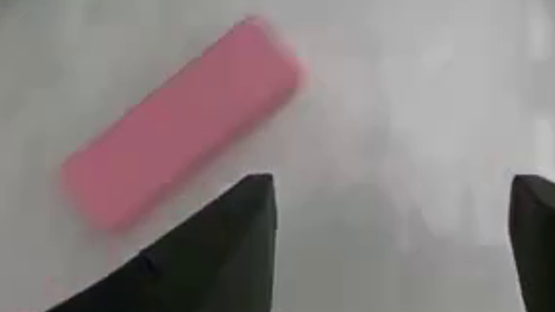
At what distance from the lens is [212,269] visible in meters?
0.07

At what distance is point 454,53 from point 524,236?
0.365 ft

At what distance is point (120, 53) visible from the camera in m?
0.21

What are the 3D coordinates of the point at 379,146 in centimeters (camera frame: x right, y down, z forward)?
(3.2, -0.3, 19.7)

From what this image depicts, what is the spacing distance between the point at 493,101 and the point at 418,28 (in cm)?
3.3

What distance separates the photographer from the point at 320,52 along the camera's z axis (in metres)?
0.20

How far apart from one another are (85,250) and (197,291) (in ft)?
0.47

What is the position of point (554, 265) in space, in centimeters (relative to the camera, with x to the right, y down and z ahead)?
(3.8, 1.5, 8.7)

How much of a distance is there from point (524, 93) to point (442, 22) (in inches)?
1.35

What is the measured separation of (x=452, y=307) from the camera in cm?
18.9

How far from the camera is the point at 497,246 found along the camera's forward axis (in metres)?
0.19

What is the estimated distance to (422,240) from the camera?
0.631 ft

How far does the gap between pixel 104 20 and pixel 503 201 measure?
13.9 centimetres

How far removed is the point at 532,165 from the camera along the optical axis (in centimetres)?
19.2

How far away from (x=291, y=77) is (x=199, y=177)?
4.2 cm

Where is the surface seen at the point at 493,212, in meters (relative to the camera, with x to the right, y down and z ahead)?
(0.065, 0.017, 0.191)

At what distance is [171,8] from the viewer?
0.21 metres

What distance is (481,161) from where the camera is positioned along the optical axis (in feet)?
0.63
